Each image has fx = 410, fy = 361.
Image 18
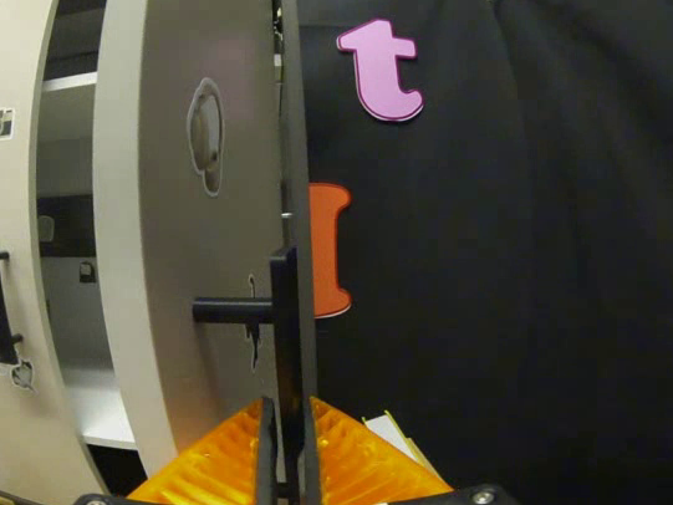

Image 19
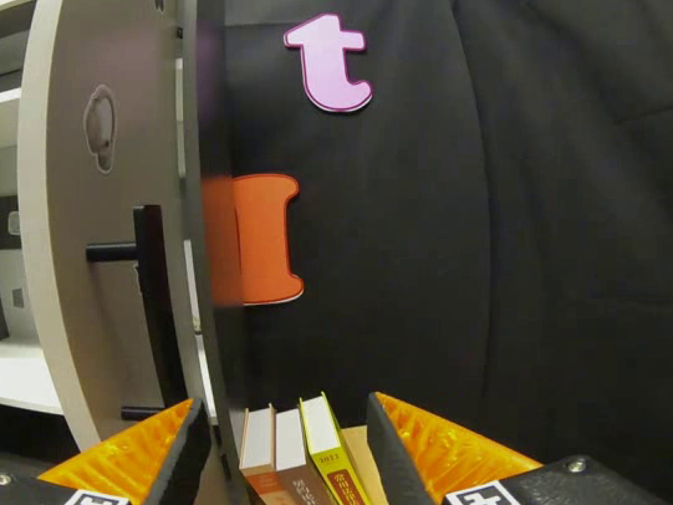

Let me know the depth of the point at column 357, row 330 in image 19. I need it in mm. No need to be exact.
768 mm
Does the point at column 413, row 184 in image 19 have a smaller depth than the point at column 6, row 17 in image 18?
No
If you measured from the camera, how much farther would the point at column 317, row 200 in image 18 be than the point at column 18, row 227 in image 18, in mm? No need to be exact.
463 mm
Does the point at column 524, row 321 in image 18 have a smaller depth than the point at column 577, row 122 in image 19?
No
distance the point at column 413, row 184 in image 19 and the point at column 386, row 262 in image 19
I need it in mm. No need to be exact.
187 mm
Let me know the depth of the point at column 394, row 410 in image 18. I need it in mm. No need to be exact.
742 mm
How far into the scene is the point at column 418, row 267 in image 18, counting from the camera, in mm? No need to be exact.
750 mm
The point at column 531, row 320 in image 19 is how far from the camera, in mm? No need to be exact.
779 mm
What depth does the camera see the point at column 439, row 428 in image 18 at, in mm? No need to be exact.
760 mm
